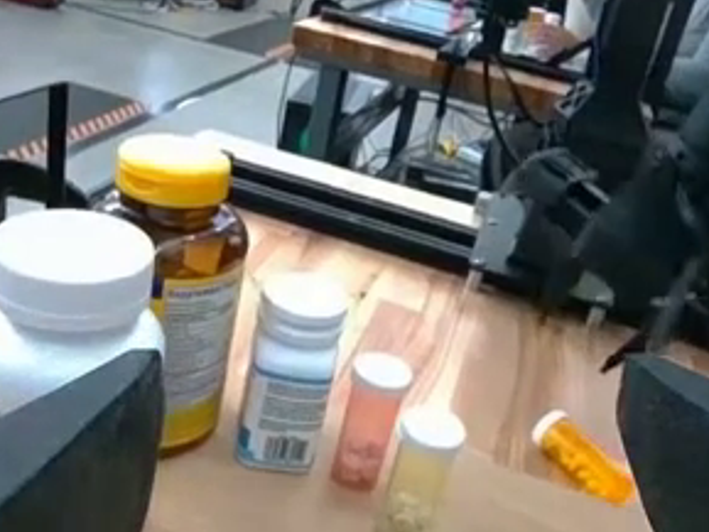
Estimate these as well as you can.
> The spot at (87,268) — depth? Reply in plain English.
24.5 centimeters, roughly.
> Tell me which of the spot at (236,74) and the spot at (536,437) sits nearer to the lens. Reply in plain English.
The closer one is the spot at (536,437).
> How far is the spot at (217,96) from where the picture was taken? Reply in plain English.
About 402.2 centimeters from the camera.
